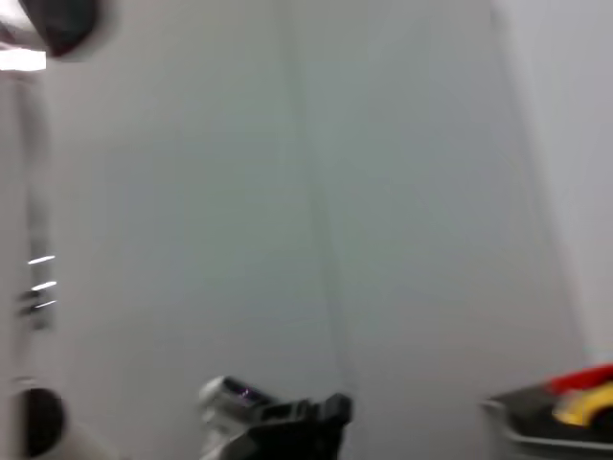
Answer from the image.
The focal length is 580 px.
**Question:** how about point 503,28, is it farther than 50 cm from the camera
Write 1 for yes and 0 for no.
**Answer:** 1

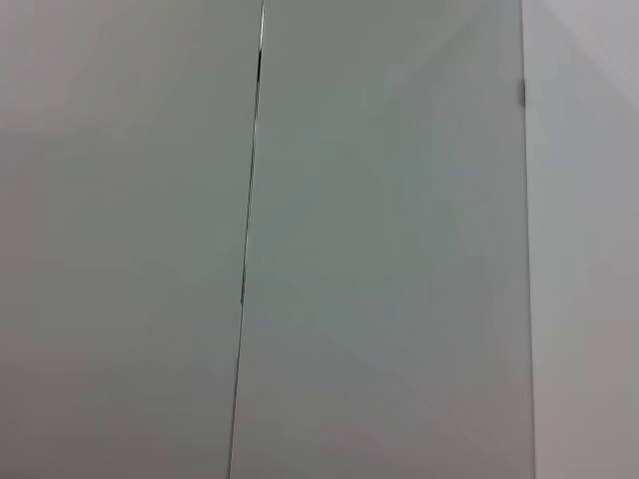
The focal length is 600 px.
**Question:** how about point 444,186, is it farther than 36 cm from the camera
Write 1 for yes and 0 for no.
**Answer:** 1

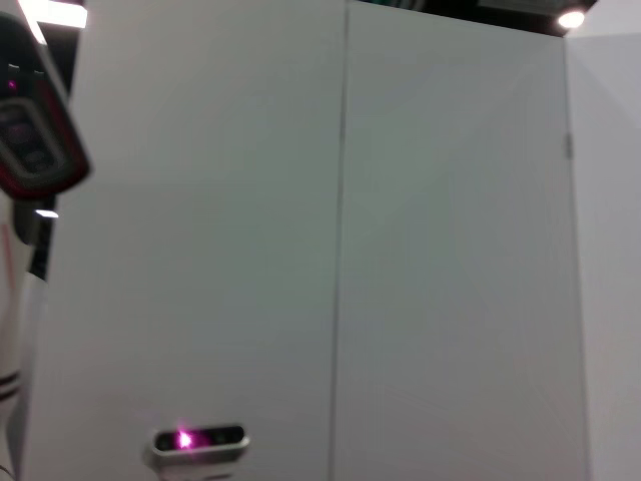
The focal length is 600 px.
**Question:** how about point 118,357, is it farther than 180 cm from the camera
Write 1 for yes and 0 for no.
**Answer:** 0

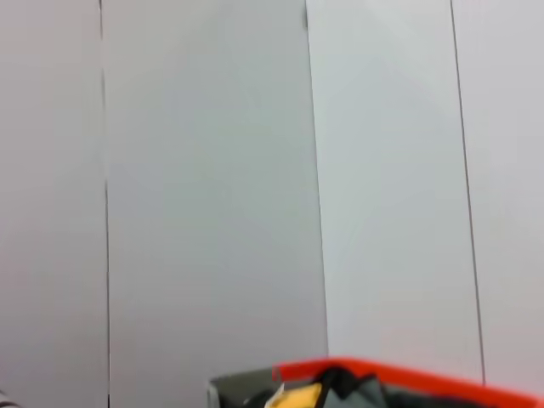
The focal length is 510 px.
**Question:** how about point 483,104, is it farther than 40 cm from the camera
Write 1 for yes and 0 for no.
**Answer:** 1

